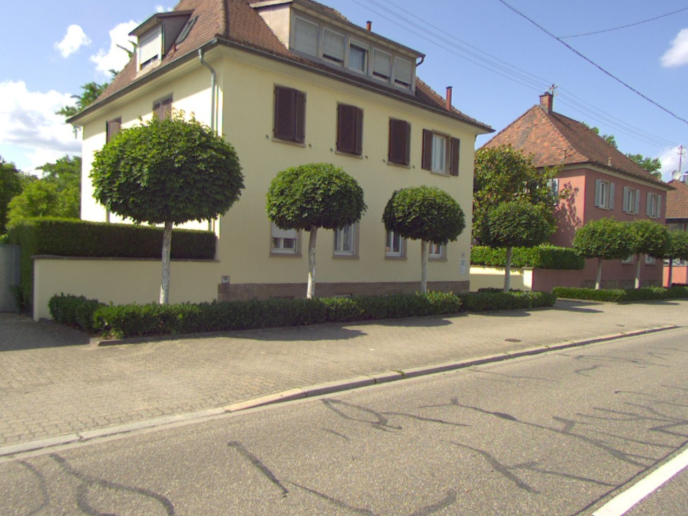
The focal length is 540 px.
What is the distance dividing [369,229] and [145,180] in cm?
993

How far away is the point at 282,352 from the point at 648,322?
12210 mm

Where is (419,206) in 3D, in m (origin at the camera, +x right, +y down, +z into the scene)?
(2.06, -1.36, 15.32)

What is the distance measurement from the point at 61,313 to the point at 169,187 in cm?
327

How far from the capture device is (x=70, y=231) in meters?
11.0

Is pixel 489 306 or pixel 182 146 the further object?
pixel 489 306

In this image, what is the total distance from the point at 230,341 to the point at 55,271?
4.69m

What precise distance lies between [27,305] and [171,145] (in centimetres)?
543

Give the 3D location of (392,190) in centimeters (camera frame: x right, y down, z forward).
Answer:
(159, -223, 1869)

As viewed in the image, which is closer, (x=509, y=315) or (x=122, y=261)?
(x=122, y=261)

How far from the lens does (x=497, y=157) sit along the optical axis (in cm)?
2968

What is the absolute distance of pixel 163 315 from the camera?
9.17 metres

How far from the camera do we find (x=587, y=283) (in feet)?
98.5

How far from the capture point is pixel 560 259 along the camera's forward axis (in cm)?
2729

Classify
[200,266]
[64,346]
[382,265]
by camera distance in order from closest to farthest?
[64,346], [200,266], [382,265]

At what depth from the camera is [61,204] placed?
68.8ft

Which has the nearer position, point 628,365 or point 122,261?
point 628,365

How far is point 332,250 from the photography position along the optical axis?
16.7 metres

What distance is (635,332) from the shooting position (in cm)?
1398

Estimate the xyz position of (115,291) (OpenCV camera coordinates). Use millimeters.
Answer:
(-5238, 735, 11760)

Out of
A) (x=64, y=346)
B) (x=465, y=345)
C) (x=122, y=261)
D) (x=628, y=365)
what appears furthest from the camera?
(x=122, y=261)

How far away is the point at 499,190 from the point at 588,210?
182 inches

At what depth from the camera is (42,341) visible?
8313 millimetres
